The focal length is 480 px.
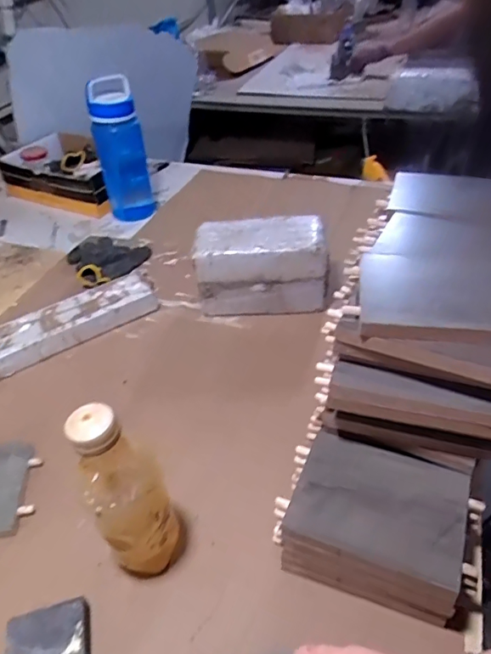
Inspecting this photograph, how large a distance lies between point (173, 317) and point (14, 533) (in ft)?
1.30

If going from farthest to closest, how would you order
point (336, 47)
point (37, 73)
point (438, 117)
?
1. point (336, 47)
2. point (438, 117)
3. point (37, 73)

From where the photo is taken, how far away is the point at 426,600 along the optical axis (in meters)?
0.42

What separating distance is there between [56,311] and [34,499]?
12.77 inches

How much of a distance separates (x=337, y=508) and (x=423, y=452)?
10.5 centimetres

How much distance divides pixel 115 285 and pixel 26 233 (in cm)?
52.0

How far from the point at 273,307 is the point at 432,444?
37.2 centimetres

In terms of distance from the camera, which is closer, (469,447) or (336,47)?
(469,447)

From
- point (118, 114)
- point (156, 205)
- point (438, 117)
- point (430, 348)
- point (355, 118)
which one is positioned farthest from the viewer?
point (355, 118)

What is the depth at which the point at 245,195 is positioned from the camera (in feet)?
4.65

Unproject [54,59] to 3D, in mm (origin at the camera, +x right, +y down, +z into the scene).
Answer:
(-555, -777, 1406)

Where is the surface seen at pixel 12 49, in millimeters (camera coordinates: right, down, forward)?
(-675, -802, 1398)

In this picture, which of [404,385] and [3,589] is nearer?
[404,385]

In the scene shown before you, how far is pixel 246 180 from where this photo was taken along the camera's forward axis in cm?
134.3

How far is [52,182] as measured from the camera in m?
1.14

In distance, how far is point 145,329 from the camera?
30.84 inches

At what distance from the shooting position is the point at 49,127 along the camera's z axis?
1.54 m

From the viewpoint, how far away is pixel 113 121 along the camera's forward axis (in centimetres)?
101.5

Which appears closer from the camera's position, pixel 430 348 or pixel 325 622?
pixel 430 348

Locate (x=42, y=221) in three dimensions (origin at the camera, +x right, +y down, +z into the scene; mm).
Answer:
(-506, -263, 1202)

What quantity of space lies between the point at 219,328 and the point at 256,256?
0.464 feet

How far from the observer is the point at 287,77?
1.90 meters

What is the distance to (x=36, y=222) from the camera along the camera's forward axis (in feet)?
3.96
